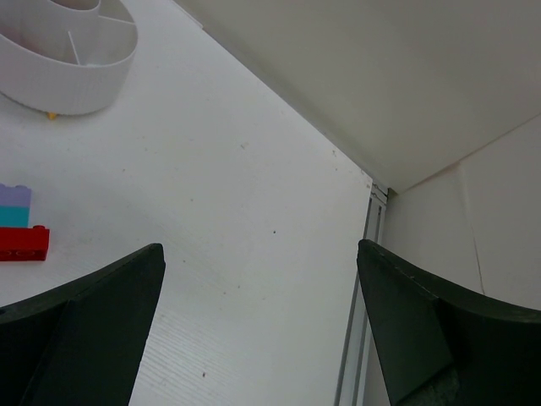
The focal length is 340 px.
Measure the lilac-teal brick at (15, 205) to the dish at (72, 63), straight line. Measure in cm.
Answer:
13.7 centimeters
How far does the lilac-teal brick at (15, 205) lie from the point of view of this shot in cm?
Answer:
28.5 centimeters
depth of the red brick at (24, 242)
Measure in cm.
Answer:
27.7 centimeters
How far is the spot at (242, 208) beyond the dish at (72, 63) as seen from the camera in cm?
Answer:
16.7 centimeters
